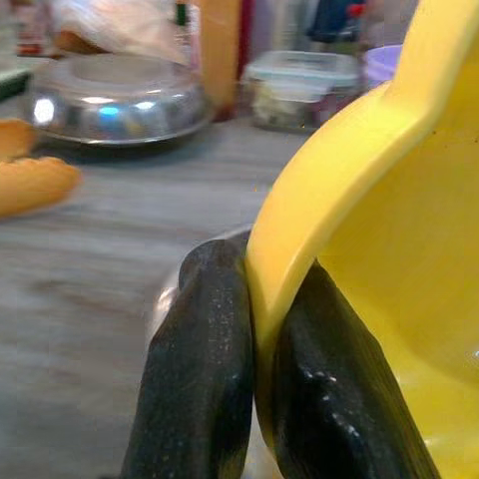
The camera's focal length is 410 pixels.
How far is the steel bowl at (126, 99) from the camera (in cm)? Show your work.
True span: about 14.5 cm
Edges: (28, 99), (208, 99)
Apparent span = 208 - 28 = 180 px
Depth = focal length * true span / apparent span = 410 * 14.5 / 180 = 33.0 cm
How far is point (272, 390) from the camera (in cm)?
6.5
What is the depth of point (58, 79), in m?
0.32
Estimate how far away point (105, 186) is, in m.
0.28
